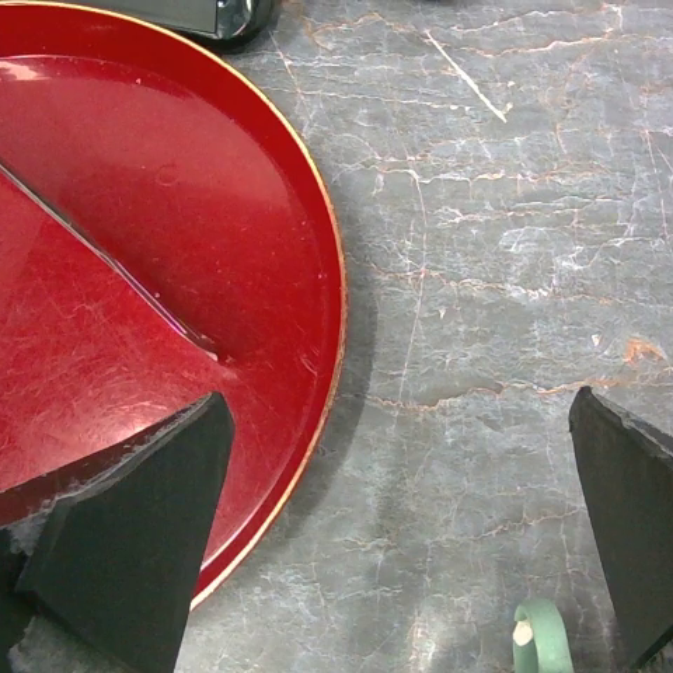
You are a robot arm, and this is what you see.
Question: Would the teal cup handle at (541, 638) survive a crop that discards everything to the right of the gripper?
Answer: no

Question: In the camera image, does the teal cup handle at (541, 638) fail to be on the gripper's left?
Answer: yes

